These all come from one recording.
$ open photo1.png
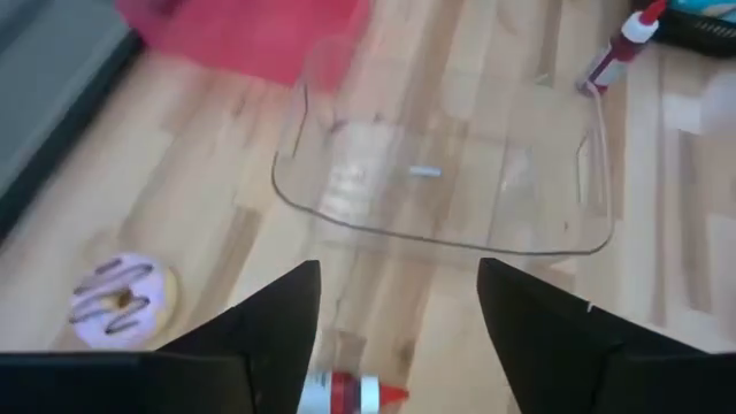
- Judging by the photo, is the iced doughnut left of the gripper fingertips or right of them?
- Left.
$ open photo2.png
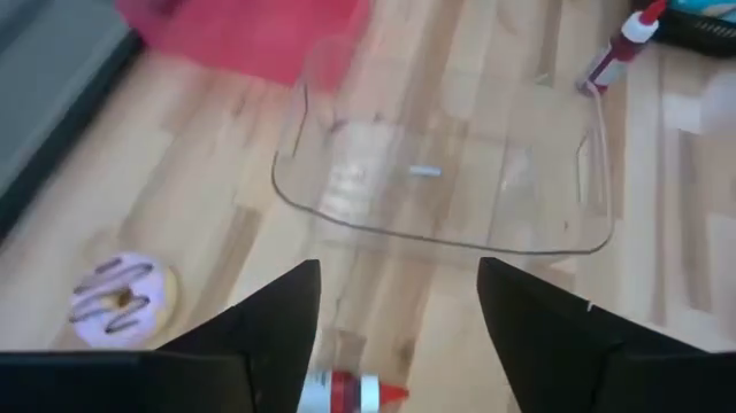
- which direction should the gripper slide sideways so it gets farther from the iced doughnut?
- Right.
